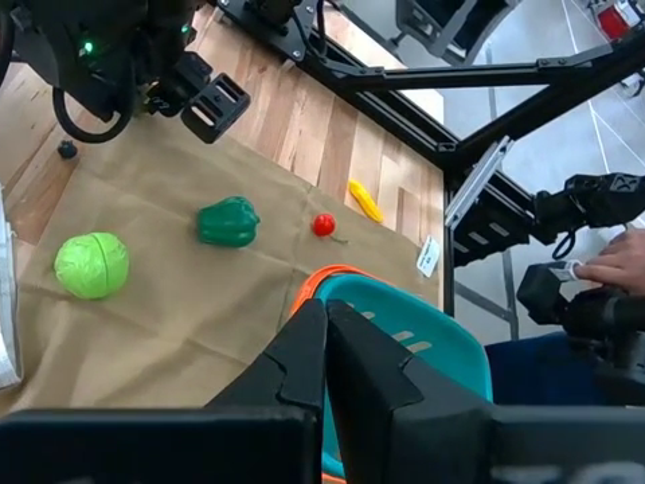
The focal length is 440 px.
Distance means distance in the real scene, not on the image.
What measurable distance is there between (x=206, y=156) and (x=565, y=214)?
0.65 metres

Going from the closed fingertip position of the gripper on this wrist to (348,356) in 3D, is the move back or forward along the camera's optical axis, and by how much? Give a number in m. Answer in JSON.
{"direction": "back", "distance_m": 0.031}

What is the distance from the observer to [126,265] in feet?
1.06

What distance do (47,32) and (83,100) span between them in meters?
0.07

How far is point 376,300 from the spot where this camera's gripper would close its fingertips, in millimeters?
297

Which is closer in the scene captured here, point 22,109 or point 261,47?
point 22,109

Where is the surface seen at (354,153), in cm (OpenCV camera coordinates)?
(4.2, -12.0, 59.9)

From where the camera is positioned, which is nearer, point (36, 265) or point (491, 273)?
point (36, 265)

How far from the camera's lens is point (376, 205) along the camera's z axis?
0.59 metres

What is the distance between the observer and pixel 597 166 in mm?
3650

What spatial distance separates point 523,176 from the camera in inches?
107.74

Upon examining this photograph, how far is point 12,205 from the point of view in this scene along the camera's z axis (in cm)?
31.5

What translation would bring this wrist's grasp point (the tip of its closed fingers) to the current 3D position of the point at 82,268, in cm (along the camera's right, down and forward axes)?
(-17.3, -0.1, 18.7)

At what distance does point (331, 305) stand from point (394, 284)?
45.4cm

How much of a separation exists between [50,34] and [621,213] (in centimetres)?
82.2

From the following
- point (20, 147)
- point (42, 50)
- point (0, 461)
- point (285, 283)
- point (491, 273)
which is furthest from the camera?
point (491, 273)

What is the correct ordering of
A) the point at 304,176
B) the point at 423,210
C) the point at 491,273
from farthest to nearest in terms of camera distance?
1. the point at 491,273
2. the point at 423,210
3. the point at 304,176

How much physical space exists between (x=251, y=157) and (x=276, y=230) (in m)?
0.09

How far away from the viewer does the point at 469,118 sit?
252.7 centimetres

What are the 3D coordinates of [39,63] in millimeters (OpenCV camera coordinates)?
(-158, -100, 231)

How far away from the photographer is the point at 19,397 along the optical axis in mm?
268

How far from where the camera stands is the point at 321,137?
0.57m

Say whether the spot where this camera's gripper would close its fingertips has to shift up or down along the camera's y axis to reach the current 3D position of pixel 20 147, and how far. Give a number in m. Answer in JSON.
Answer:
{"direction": "up", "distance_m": 0.097}

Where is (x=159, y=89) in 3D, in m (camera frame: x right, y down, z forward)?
(-0.133, -0.124, 0.345)

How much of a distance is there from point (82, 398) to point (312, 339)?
28.8 cm

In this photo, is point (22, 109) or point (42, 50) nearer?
point (42, 50)

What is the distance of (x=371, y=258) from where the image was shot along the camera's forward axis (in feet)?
1.76
